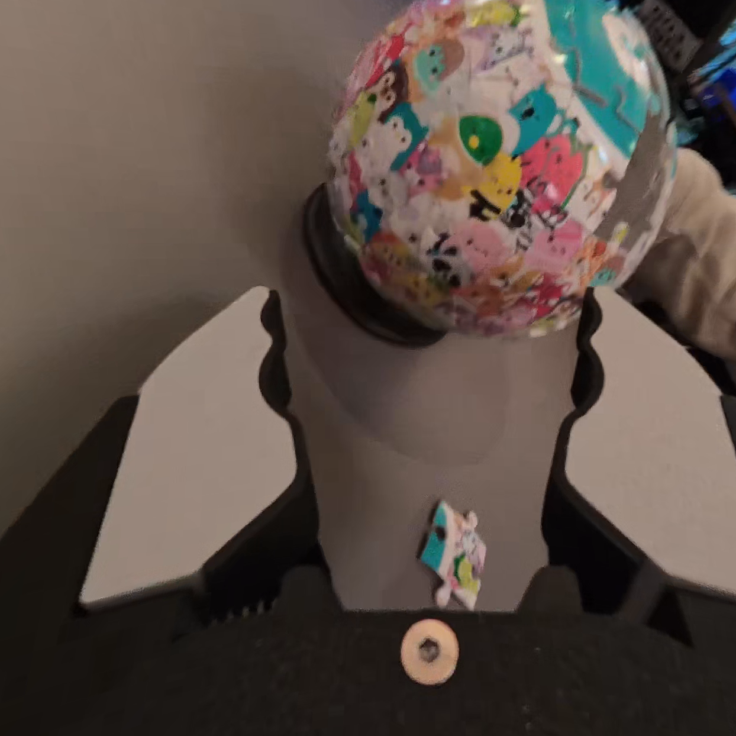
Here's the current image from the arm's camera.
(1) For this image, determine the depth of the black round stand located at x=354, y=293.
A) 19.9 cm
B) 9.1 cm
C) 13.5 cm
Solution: A)
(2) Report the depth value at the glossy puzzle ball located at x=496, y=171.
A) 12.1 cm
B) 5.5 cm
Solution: A)
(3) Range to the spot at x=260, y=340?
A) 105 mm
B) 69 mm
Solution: A)
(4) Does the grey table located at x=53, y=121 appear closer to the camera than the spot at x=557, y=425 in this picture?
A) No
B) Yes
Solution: B)
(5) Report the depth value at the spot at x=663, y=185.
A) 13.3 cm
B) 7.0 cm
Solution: A)
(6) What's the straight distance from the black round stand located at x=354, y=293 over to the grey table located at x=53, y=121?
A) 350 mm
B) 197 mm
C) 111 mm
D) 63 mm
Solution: C)
